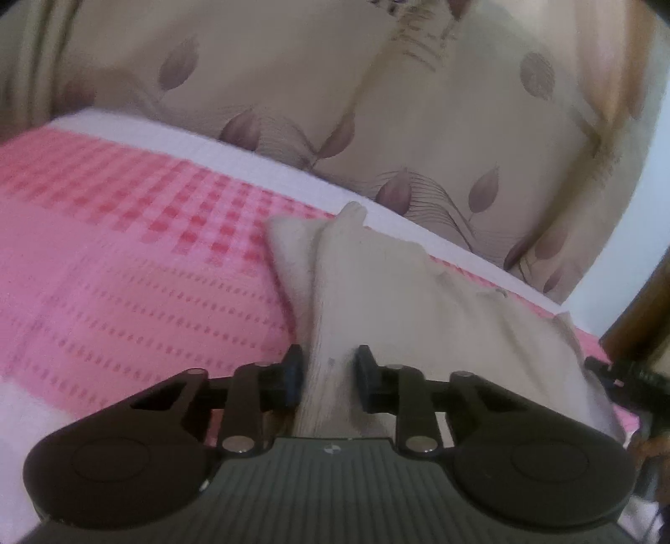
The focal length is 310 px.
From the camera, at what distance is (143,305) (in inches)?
5.83

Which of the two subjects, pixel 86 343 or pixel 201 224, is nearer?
pixel 86 343

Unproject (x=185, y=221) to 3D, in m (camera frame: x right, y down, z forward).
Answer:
(-0.114, -0.047, 0.222)

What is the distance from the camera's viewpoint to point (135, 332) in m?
0.13

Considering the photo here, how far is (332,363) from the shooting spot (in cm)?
13.5

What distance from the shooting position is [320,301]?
0.17 m

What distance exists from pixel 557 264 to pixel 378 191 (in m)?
0.41

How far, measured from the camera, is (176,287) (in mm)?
170

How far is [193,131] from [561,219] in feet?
2.05

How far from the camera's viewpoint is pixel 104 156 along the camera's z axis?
0.782 ft

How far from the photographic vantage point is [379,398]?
102 millimetres

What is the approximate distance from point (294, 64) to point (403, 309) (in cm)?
33.9

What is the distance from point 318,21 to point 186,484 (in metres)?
0.45

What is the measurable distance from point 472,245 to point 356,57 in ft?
1.21

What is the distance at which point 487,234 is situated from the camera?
0.51 metres

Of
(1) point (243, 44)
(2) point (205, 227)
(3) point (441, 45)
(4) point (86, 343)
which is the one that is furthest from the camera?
(1) point (243, 44)

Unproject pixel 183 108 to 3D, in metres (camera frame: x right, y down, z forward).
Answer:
(-0.211, -0.246, 0.357)

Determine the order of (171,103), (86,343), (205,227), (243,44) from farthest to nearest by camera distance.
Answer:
(171,103) → (243,44) → (205,227) → (86,343)

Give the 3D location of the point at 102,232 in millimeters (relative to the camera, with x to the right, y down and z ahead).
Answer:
(-156, -34, 170)

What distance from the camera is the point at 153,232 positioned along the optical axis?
19.5 cm

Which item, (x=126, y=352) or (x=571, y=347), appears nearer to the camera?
(x=126, y=352)

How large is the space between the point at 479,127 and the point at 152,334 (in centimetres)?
47.6

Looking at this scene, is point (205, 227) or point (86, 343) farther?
point (205, 227)
